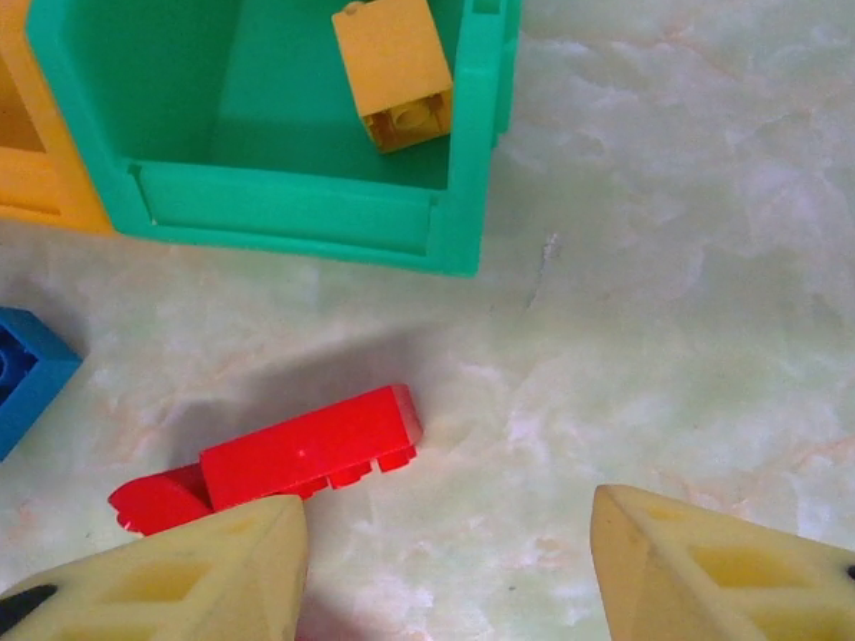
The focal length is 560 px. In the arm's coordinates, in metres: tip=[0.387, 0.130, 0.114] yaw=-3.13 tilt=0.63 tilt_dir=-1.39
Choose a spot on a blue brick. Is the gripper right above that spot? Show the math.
Blue brick: at (23, 364)
Going straight down, the gripper lands at: (484, 457)
Offset right in the image ≈ -0.160 m
Offset up in the image ≈ 0.035 m
Image right, in the arm's axes = (cos(yaw), sin(yaw)) = (cos(-3.13), sin(-3.13)) = (-1.000, -0.012)
Image up, in the arm's axes = (-sin(yaw), cos(yaw)) = (0.012, -1.000)
Move = offset right * image right + offset up * image up = -0.160 * (-1.000, -0.012) + 0.035 * (0.012, -1.000) = (0.160, -0.033) m
New position = tip + move = (0.387, 0.130) + (0.160, -0.033) = (0.547, 0.097) m
Distance to move = sqrt(0.160^2 + (-0.033)^2) = 0.163 m
Lined up (within 0.02 m)? 0.163 >= 0.02, so no
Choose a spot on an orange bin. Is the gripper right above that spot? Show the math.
Orange bin: at (29, 174)
Going straight down, the gripper lands at: (484, 457)
Offset right in the image ≈ -0.139 m
Offset up in the image ≈ 0.094 m
Image right, in the arm's axes = (cos(yaw), sin(yaw)) = (cos(-3.13), sin(-3.13)) = (-1.000, -0.012)
Image up, in the arm's axes = (-sin(yaw), cos(yaw)) = (0.012, -1.000)
Move = offset right * image right + offset up * image up = -0.139 * (-1.000, -0.012) + 0.094 * (0.012, -1.000) = (0.140, -0.092) m
New position = tip + move = (0.387, 0.130) + (0.140, -0.092) = (0.527, 0.038) m
Distance to move = sqrt(0.140^2 + (-0.092)^2) = 0.168 m
Lined up (within 0.02 m)? 0.168 >= 0.02, so no
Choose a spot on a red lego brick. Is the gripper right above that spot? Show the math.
Red lego brick: at (154, 504)
Going straight down, the gripper lands at: (484, 457)
Offset right in the image ≈ -0.099 m
Offset up in the image ≈ -0.010 m
Image right, in the arm's axes = (cos(yaw), sin(yaw)) = (cos(-3.13), sin(-3.13)) = (-1.000, -0.012)
Image up, in the arm's axes = (-sin(yaw), cos(yaw)) = (0.012, -1.000)
Move = offset right * image right + offset up * image up = -0.099 * (-1.000, -0.012) + (-0.010) * (0.012, -1.000) = (0.099, 0.011) m
New position = tip + move = (0.387, 0.130) + (0.099, 0.011) = (0.486, 0.141) m
Distance to move = sqrt(0.099^2 + 0.011^2) = 0.100 m
Lined up (within 0.02 m)? 0.100 >= 0.02, so no
